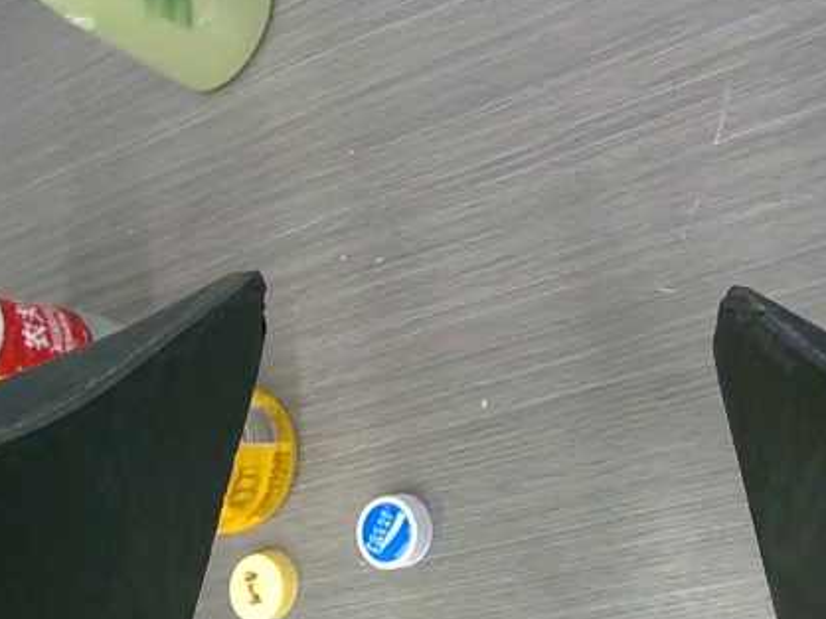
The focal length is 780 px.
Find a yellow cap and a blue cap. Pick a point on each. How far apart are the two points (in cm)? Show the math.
Yellow cap: at (263, 586), depth ~ 34.9 cm
Blue cap: at (392, 529), depth ~ 33.0 cm
Gap in the image plane ~ 7.0 cm
Depth gap = 34.9 - 33.0 = 1.9 cm
Distance = sqrt(gap in the image plane**2 + depth gap**2) = sqrt(7.0**2 + 1.9**2) = 7.3 cm
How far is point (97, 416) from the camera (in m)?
0.090
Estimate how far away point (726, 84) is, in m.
0.345
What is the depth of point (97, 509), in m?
0.090
